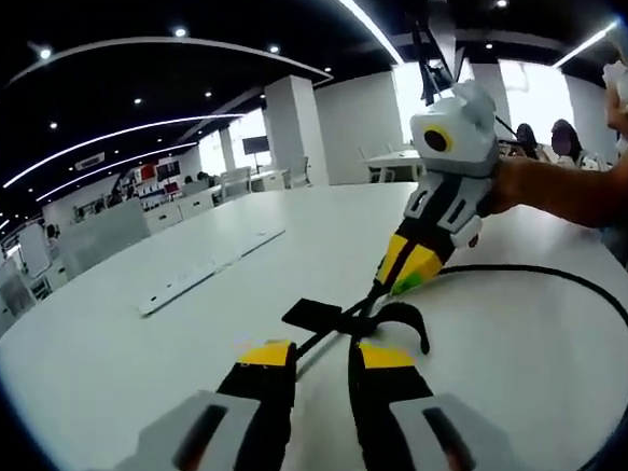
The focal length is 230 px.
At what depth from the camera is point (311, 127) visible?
4288 mm

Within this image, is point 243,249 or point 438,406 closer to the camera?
point 438,406

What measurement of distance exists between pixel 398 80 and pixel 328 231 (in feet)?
16.348

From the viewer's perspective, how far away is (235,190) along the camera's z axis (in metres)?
2.536

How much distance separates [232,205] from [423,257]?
79.9 cm

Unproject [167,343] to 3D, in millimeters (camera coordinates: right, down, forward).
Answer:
(-145, 106, 170)

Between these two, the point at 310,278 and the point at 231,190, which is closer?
the point at 310,278

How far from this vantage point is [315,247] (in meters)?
0.329

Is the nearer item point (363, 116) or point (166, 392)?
point (166, 392)

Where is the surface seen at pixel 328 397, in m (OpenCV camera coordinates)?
(0.008, 0.098, 0.112)

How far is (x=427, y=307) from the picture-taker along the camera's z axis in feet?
0.546

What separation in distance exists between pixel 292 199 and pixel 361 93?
4.867 m

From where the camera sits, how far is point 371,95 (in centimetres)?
420.9

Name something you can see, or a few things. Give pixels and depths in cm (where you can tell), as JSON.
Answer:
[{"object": "strap", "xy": [356, 322], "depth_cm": 16.7}, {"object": "desk", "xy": [109, 357]}, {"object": "cable", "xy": [561, 274]}]

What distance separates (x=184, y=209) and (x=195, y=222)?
162.8 cm

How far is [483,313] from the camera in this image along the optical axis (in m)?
0.138

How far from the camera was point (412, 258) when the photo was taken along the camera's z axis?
175mm

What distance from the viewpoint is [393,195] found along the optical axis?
21.34 inches
